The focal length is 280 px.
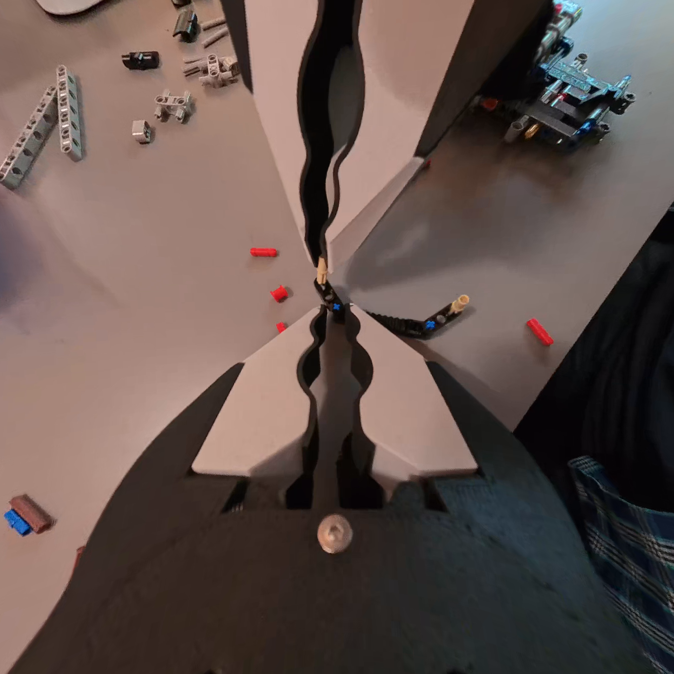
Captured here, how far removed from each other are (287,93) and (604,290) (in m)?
0.183

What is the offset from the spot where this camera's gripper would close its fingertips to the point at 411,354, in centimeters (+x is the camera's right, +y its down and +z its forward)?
(2.6, 2.1, -5.3)

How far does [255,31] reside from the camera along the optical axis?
8.0 centimetres

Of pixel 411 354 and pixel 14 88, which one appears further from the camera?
pixel 14 88

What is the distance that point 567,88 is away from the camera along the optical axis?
0.591 feet

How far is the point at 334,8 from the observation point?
0.073 m

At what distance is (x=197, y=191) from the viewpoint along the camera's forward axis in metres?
0.189

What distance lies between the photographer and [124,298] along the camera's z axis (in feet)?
0.560

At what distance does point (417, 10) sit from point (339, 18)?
2.7cm

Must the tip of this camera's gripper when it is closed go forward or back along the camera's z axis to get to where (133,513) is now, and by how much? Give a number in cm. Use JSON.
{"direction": "back", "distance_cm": 9.6}

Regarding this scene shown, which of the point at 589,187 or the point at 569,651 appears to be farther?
the point at 589,187

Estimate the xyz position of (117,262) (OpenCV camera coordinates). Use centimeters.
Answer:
(-13.8, -4.7, 17.8)

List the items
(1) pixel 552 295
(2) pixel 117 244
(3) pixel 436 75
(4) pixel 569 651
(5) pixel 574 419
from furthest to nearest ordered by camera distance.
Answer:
(5) pixel 574 419 → (2) pixel 117 244 → (1) pixel 552 295 → (3) pixel 436 75 → (4) pixel 569 651

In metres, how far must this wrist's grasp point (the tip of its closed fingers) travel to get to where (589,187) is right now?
0.173

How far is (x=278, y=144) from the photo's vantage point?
0.098m

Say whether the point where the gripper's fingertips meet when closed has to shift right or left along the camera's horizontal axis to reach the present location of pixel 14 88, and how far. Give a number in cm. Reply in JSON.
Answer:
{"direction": "left", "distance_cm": 25.5}

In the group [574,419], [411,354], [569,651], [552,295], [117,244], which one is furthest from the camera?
[574,419]

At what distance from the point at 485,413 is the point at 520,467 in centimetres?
1.6

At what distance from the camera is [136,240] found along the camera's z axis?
0.594 feet

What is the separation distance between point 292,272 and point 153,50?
8.68 inches

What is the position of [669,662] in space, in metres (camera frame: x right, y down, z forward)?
(0.138, 0.135, 0.117)

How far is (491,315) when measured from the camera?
0.511 feet

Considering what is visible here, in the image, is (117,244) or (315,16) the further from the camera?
(117,244)

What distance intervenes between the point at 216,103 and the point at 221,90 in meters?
0.013

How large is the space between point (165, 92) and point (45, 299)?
16.6cm

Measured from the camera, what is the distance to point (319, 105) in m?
0.093

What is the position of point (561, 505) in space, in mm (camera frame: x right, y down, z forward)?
(45, 34, 56)
